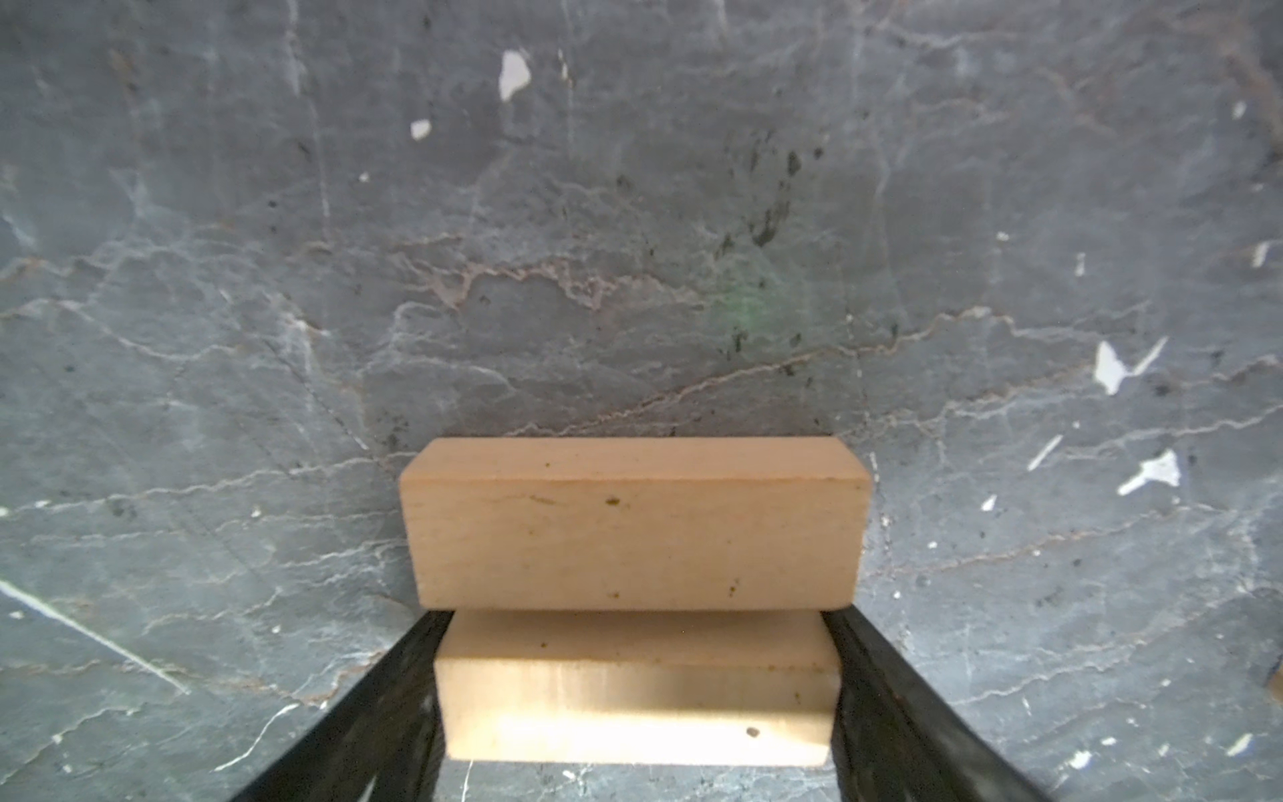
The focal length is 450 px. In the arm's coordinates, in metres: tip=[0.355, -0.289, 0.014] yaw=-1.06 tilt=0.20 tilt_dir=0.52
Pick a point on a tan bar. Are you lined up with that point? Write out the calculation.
Tan bar: pixel (635, 694)
Going straight down, the gripper lands at: (637, 639)
Gap right in the image ≈ -0.001 m
Gap up in the image ≈ 0.005 m (as if seen from straight overhead; perspective puts the point's pixel below the landing spot)
Image right, in the arm's axes = (cos(yaw), sin(yaw)) = (cos(-1.06), sin(-1.06)) = (0.489, -0.872)
Image up, in the arm's axes = (-sin(yaw), cos(yaw)) = (0.872, 0.489)
Move = gap right · image right + gap up · image up = -0.001 · (0.489, -0.872) + 0.005 · (0.872, 0.489) = (0.004, 0.003) m
New position = tip + move = (0.355, -0.289) + (0.004, 0.003) = (0.359, -0.286) m
Length of the move = √(0.004² + 0.003²) = 0.005 m
Lined up (within 0.02 m)? 0.005 < 0.02, so yes
